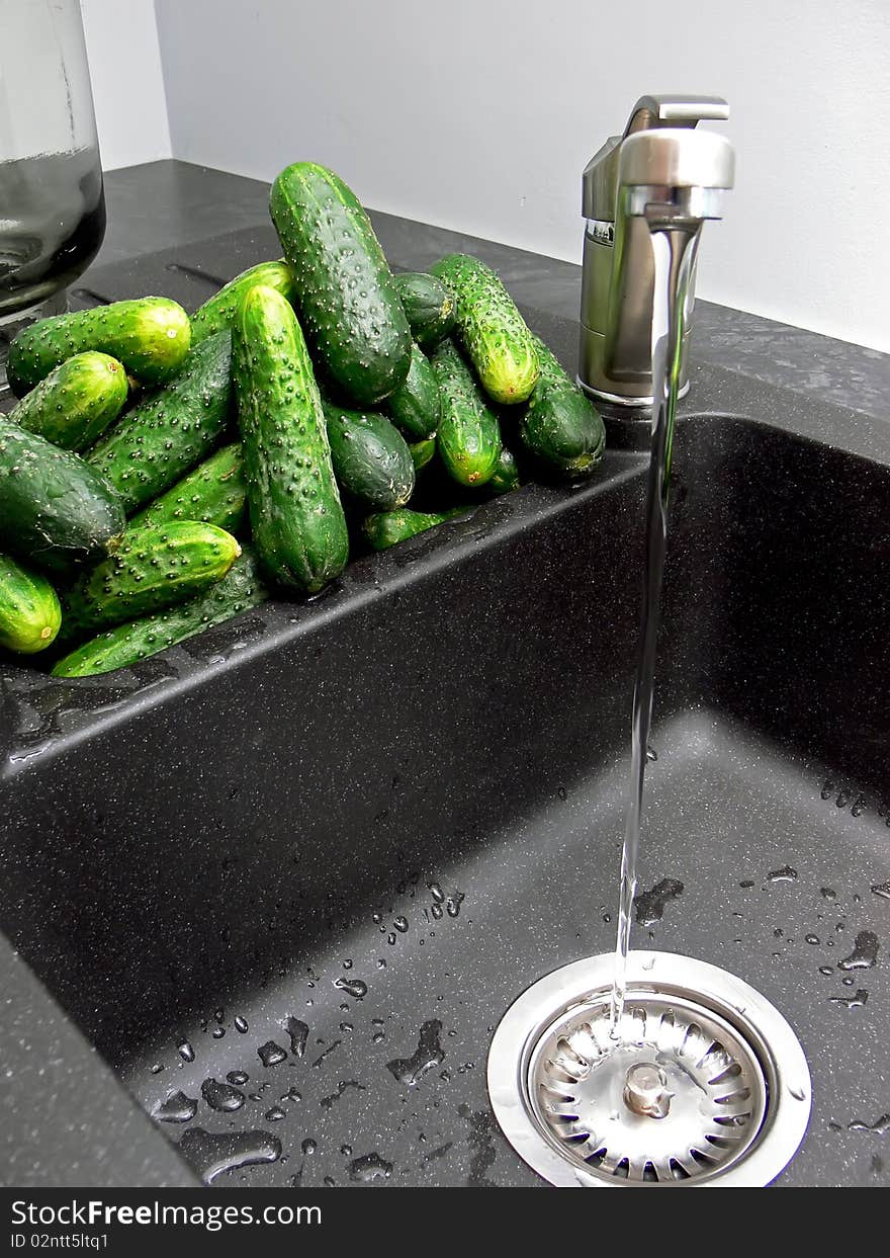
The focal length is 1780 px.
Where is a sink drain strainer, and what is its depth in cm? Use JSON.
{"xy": [648, 1078], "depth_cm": 66.1}
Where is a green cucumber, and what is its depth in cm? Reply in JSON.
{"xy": [285, 445], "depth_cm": 65.4}
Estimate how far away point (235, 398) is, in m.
0.691
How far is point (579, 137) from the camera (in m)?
0.974
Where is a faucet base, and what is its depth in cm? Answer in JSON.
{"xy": [629, 379], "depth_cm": 78.7}
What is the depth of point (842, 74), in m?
0.832
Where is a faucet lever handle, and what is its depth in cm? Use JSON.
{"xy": [674, 112], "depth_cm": 66.8}
